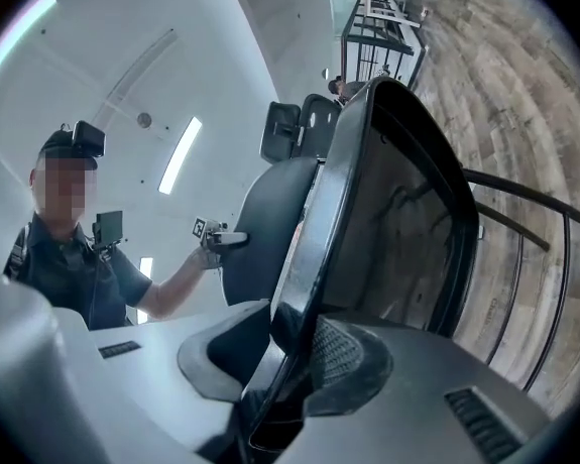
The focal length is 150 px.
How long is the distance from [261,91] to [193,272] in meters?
3.357

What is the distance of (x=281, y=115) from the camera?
24.45 inches

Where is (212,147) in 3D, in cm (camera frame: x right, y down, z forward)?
(-181.8, -197.4, 304.4)

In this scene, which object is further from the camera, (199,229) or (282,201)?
(199,229)

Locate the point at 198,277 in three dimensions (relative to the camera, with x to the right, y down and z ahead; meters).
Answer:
(-0.278, 0.142, 0.412)

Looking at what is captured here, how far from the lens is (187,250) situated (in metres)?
3.425

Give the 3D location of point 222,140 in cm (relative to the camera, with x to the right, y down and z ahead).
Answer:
(-165.8, -224.6, 320.3)

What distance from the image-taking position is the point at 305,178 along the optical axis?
0.325 m

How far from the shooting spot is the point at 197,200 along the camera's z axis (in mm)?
3263

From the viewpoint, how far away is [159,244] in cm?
263.5

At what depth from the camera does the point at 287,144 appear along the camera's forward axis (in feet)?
2.276

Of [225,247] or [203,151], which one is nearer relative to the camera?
[225,247]

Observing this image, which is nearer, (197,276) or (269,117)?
(197,276)

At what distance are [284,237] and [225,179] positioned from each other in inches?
165.81

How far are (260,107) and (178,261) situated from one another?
13.482 feet

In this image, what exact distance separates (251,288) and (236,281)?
0.172ft

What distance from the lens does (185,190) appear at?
2843mm

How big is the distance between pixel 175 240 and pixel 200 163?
73.04 inches

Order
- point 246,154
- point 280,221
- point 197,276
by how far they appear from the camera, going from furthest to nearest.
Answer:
point 246,154 > point 197,276 > point 280,221

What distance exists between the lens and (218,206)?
4.019m

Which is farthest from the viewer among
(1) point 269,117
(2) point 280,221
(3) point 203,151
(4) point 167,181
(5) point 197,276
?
(3) point 203,151

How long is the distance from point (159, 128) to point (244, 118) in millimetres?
2071

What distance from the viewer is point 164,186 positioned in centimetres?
167.9
